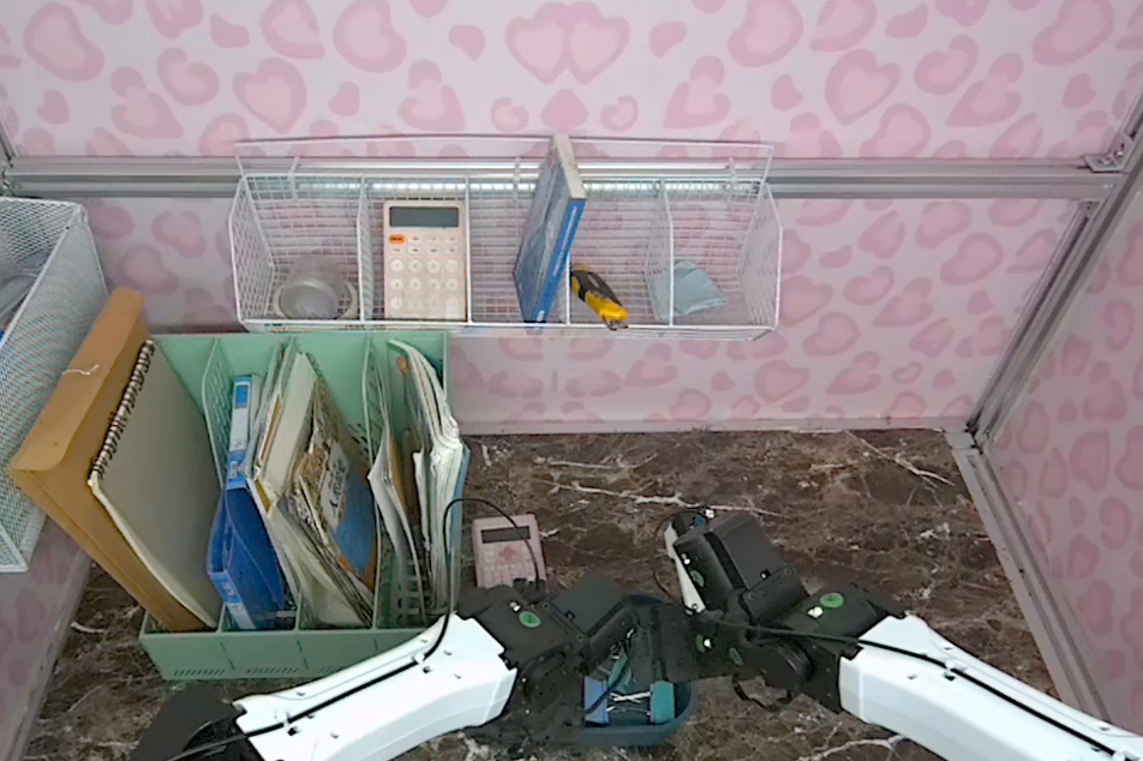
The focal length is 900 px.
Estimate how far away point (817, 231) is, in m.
1.05
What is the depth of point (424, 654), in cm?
56.8
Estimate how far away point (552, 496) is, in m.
1.16
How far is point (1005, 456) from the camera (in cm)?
124.0
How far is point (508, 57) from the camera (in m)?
0.90
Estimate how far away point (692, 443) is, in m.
1.22
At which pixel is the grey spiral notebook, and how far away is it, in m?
(161, 490), 0.866 m
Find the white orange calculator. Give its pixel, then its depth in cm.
(425, 241), 95.5 cm
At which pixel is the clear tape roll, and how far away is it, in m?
(301, 294), 0.978 m
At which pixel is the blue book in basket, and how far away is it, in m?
(557, 205), 0.869 m
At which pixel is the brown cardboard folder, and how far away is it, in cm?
(55, 467), 75.0 cm
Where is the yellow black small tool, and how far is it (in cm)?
(606, 306), 94.1 cm
